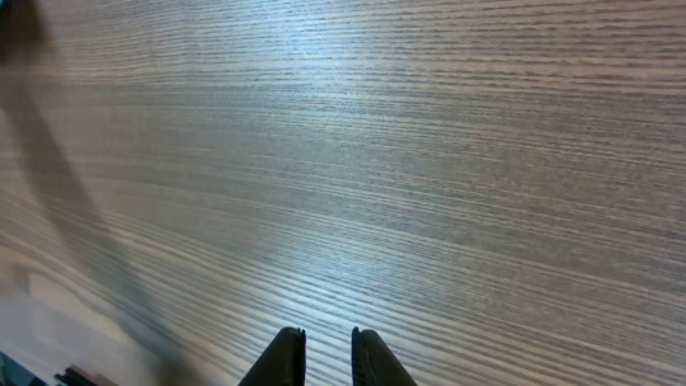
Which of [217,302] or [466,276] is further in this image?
[217,302]

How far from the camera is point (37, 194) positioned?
442 millimetres

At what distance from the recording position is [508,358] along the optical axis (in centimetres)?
22.5

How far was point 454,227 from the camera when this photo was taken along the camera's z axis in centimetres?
22.4

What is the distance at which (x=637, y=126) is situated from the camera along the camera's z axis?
0.177 metres

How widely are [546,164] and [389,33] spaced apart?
102 mm

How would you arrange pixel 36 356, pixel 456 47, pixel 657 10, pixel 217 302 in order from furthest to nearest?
pixel 36 356
pixel 217 302
pixel 456 47
pixel 657 10

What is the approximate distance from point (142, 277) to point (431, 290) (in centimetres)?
27.5

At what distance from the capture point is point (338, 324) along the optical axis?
27.6 cm

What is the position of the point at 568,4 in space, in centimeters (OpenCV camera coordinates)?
(9.6, -8.1, 17.9)

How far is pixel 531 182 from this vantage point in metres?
0.201

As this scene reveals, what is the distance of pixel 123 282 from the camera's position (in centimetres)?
39.3

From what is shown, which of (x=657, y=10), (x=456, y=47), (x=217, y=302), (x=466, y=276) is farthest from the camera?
(x=217, y=302)

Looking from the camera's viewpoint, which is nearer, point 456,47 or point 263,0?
point 456,47

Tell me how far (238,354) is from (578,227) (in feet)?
0.876

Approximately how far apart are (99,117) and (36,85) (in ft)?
0.346

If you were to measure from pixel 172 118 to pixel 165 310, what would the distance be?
0.178 m

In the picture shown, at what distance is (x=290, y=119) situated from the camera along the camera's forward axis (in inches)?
10.22

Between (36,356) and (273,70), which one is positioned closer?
(273,70)

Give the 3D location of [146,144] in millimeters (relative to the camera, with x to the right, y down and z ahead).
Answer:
(-161, -40, 332)

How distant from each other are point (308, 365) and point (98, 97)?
28.6cm

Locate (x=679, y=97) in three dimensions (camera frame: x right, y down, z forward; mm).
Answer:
(134, -38, 169)

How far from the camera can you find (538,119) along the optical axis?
0.636 ft
